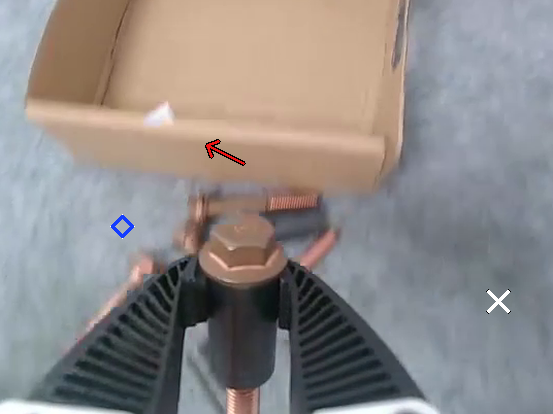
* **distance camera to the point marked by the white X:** 25.2 centimeters
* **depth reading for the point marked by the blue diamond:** 28.7 centimeters
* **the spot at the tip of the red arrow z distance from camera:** 23.3 centimeters
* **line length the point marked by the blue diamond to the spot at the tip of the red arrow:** 9.1 centimeters
